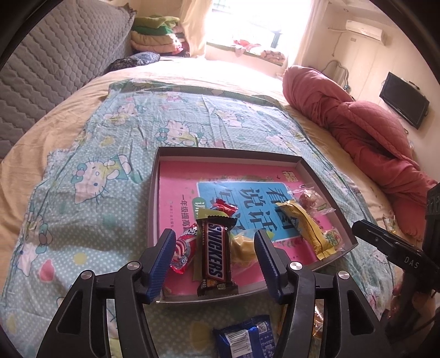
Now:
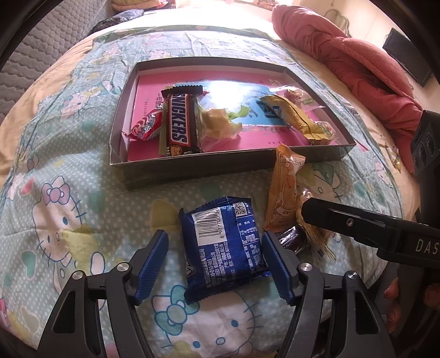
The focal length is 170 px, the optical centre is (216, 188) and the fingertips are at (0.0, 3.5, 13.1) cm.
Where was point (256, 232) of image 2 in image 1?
[273, 342]
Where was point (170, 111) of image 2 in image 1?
[207, 245]
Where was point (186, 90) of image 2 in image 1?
[221, 220]
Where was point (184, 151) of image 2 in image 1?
[219, 283]
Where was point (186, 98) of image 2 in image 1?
[223, 234]
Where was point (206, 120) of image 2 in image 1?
[237, 250]
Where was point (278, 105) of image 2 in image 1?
[296, 217]
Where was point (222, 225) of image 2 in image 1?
[249, 342]
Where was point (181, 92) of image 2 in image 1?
[216, 223]
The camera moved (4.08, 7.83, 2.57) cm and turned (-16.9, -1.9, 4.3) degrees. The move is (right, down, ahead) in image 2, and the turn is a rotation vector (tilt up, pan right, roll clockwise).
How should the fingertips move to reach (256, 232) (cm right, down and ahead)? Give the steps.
In image 1: (273, 342)
Lens distortion: too large to triangulate
Depth ≈ 12.2 cm
Right of the camera = (x − centre x) × depth ÷ focal length = (256 − 216) × 12.2 ÷ 170 = 2.9 cm
Down from the camera = (y − centre y) × depth ÷ focal length = (232 − 188) × 12.2 ÷ 170 = 3.2 cm
From the fingertips = (right, down, depth) − fingertips = (2.9, 3.2, 12.2) − (0.0, 3.5, 13.1) = (2.9, -0.3, -0.9) cm
Between the fingers? maybe
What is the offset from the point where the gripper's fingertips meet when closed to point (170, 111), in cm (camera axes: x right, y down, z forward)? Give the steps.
In image 1: (207, 245)
Lens distortion: too large to triangulate
Depth ≈ 14.2 cm
Right of the camera ≈ -4.2 cm
Down from the camera ≈ -7.2 cm
From the fingertips = (right, down, depth) − fingertips = (-4.2, -7.2, 14.2) − (0.0, 3.5, 13.1) = (-4.2, -10.7, 1.1) cm
Between the fingers? no
